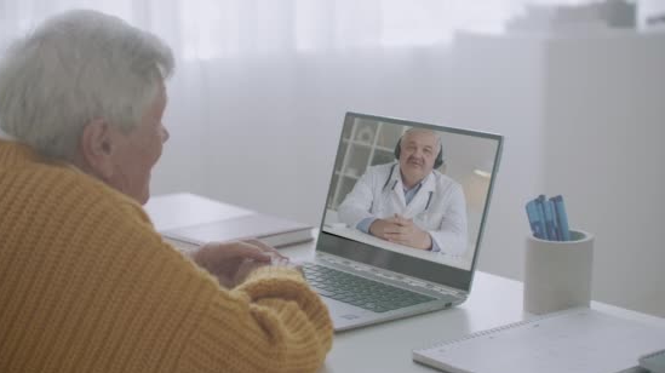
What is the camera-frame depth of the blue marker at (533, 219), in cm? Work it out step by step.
Edge pixels: (529, 200), (539, 238)
Real size parallel to the image plane: about 5.7 cm
Size in pixels = sqrt((539 - 529)^2 + (238 - 200)^2) = 39 px
Focal length: about 1010 px
Depth = focal length * real size / size in pixels = 1010 * 5.7 / 39 = 147.6 cm
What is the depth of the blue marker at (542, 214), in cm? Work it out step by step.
Edge pixels: (538, 195), (549, 238)
Real size parallel to the image plane: about 6.4 cm
Size in pixels = sqrt((549 - 538)^2 + (238 - 195)^2) = 44 px
Depth = focal length * real size / size in pixels = 1010 * 6.4 / 44 = 146.9 cm
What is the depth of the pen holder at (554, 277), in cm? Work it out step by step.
Edge pixels: (571, 229), (571, 308)
Real size parallel to the image plane: about 11.3 cm
Size in pixels = 308 - 229 = 79 px
Depth = focal length * real size / size in pixels = 1010 * 11.3 / 79 = 144.5 cm
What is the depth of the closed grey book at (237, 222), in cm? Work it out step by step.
Edge pixels: (151, 196), (311, 240)
Real size parallel to the image plane: about 32.2 cm
Size in pixels = sqrt((311 - 151)^2 + (240 - 196)^2) = 166 px
Depth = focal length * real size / size in pixels = 1010 * 32.2 / 166 = 195.9 cm
